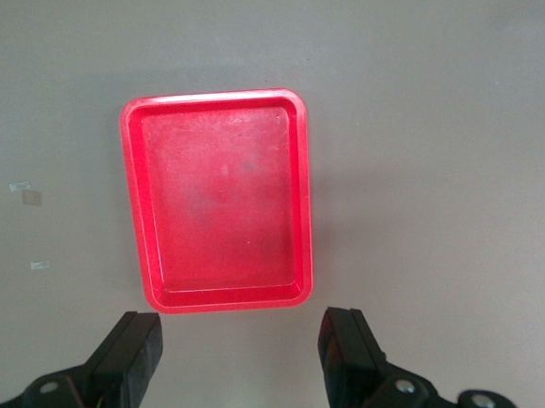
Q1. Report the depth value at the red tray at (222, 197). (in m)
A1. 0.561 meters

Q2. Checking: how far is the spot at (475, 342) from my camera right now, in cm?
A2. 62.8 centimeters

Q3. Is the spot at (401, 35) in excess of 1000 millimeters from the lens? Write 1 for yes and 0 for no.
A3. 0

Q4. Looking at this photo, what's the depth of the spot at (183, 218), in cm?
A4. 56.6 centimeters

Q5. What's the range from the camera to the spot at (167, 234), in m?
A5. 0.571 meters

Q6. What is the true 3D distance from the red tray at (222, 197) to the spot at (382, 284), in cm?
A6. 29.8 centimeters

